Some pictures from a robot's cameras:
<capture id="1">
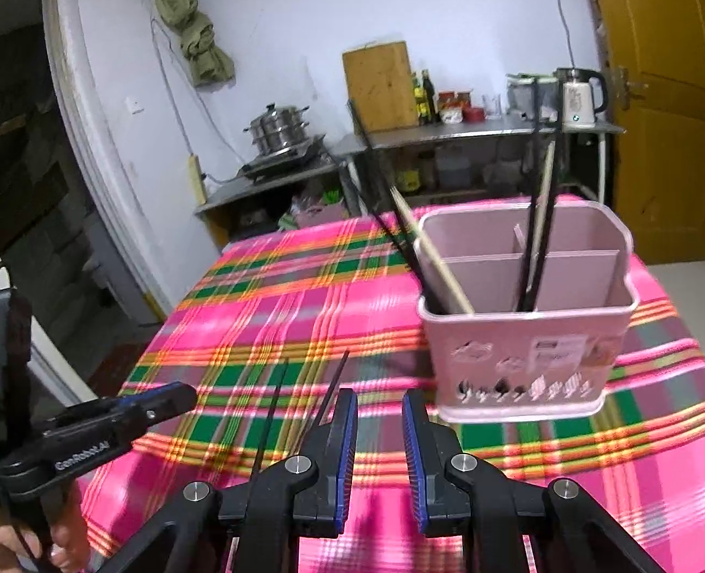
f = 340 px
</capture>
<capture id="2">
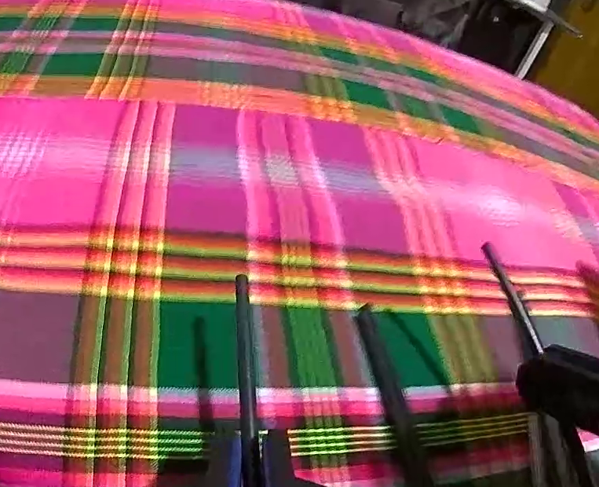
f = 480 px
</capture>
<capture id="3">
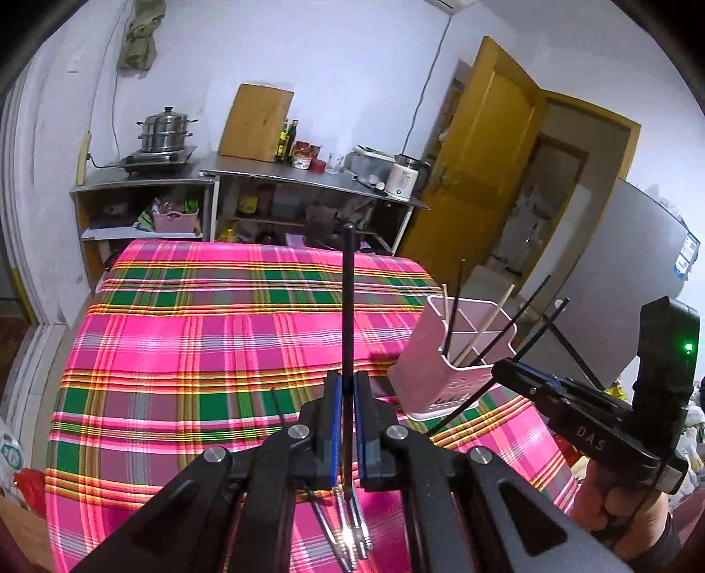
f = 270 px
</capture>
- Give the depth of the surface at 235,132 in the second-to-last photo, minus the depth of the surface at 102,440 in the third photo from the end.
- 13.9 centimeters
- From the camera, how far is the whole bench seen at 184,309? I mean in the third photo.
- 36.8 centimeters
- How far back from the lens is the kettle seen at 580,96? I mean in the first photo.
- 85.5 centimeters
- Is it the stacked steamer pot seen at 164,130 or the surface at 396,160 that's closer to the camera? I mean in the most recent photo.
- the stacked steamer pot seen at 164,130
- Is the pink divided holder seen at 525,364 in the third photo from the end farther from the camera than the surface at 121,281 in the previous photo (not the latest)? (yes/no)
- yes
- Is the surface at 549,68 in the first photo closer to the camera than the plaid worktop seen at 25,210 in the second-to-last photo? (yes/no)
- no
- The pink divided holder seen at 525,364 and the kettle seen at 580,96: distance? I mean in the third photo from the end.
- 121.9 centimeters
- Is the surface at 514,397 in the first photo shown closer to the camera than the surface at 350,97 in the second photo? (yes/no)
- yes
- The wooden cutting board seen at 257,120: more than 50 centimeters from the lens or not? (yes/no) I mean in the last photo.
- yes
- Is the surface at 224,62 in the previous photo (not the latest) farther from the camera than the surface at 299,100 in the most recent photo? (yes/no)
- no
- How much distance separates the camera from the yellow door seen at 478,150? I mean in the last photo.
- 135.1 centimeters
